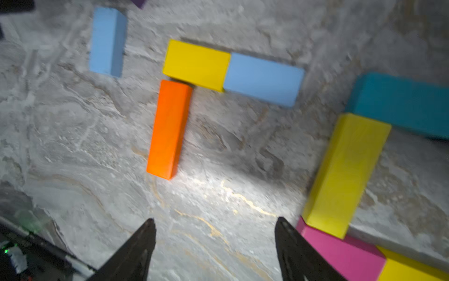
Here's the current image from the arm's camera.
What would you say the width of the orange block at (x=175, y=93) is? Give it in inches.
Something like 1.2 in.

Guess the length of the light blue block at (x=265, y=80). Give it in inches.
around 2.4 in

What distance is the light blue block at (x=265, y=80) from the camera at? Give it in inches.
It's 5.1 in away.

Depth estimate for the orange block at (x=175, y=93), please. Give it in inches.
It's roughly 5.9 in from the lens.

